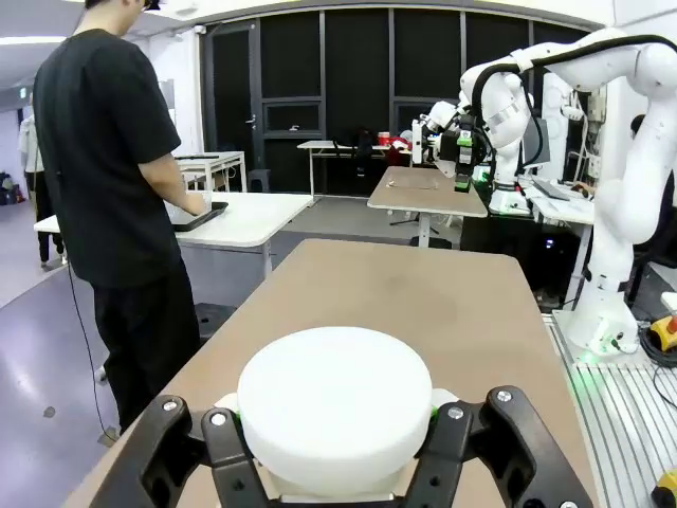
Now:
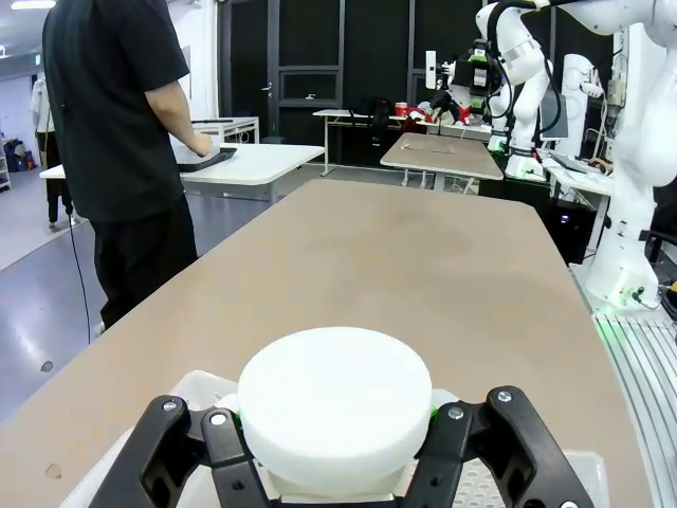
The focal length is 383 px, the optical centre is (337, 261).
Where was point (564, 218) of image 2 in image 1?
[549, 243]
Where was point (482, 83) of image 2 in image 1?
[467, 160]
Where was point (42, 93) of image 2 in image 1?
[30, 133]
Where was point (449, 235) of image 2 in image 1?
[437, 303]
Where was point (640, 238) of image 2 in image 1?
[619, 289]
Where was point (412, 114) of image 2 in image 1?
[395, 144]
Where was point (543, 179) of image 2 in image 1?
[526, 212]
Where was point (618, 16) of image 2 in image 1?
[601, 74]
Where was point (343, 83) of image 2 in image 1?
[326, 113]
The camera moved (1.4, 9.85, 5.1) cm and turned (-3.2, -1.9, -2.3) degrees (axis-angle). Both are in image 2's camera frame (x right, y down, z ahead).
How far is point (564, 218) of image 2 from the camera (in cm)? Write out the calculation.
Same point in image 1: (549, 243)
Lens distortion: too large to triangulate
Depth ≈ 237.1 cm
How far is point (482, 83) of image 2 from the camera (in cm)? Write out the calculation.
Same point in image 1: (467, 160)
Lens distortion: too large to triangulate
Depth ≈ 57.5 cm
